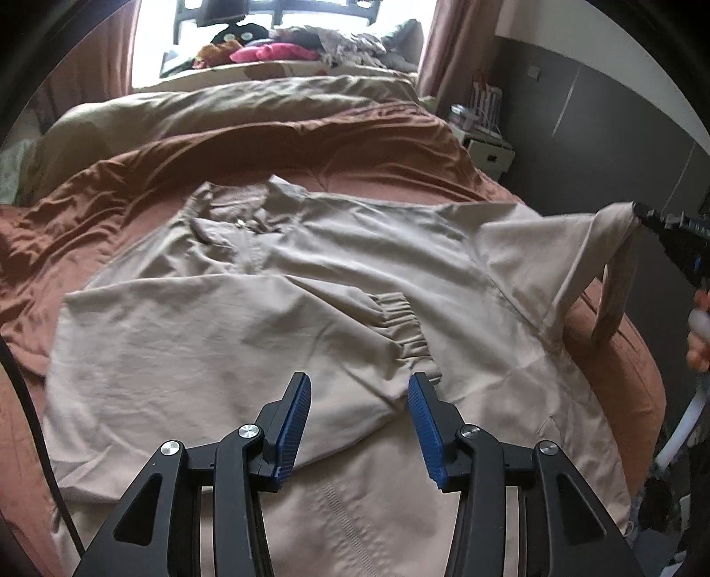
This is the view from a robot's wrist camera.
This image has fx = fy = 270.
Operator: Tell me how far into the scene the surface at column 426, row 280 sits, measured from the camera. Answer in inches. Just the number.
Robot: 13.3
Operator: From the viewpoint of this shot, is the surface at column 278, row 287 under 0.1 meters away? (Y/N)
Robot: N
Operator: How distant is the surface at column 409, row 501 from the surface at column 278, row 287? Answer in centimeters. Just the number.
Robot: 24.7
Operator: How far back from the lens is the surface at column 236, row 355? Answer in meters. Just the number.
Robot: 0.235
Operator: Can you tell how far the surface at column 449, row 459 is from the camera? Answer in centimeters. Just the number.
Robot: 6.8
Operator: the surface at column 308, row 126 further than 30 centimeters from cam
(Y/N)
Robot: Y
